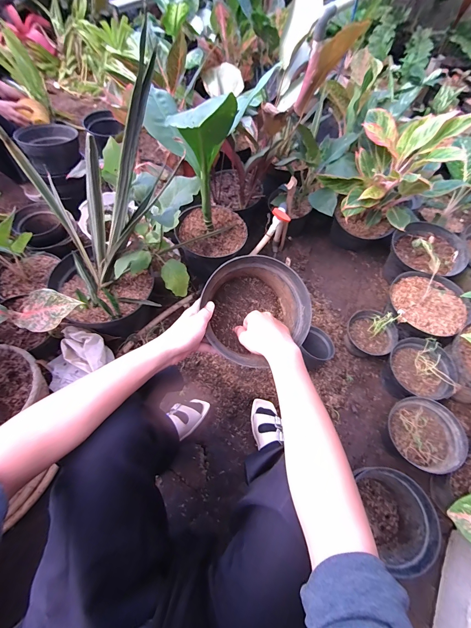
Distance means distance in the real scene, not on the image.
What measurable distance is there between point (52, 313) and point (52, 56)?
188.2 cm

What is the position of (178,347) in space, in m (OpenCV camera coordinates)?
(-0.074, 0.043, 0.361)

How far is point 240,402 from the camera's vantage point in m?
0.819

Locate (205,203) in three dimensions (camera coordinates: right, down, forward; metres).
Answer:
(-0.092, -0.346, 0.869)

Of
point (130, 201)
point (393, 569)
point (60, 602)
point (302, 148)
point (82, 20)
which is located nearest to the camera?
point (60, 602)

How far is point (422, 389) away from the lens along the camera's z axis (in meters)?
0.821

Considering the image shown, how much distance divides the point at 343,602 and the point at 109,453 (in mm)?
263

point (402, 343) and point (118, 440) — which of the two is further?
point (402, 343)

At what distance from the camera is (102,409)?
0.315m

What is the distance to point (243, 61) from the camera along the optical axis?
4.171 feet

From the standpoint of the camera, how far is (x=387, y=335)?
2.923 ft

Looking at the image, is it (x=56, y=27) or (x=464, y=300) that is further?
(x=56, y=27)

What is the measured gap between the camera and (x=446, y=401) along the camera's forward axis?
85.3cm

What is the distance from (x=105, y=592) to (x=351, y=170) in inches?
44.39

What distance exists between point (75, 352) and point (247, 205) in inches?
30.24

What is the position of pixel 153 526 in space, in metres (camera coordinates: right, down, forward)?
(-0.120, 0.313, 0.410)

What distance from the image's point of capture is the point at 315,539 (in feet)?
0.932

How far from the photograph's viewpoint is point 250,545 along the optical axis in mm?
364

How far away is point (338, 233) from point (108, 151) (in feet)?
2.973

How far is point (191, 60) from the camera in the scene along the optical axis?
105.2 cm

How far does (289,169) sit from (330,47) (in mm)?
441

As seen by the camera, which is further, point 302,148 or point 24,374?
point 302,148

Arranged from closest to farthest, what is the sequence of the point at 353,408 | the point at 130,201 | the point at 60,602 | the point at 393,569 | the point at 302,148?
the point at 60,602
the point at 393,569
the point at 130,201
the point at 353,408
the point at 302,148
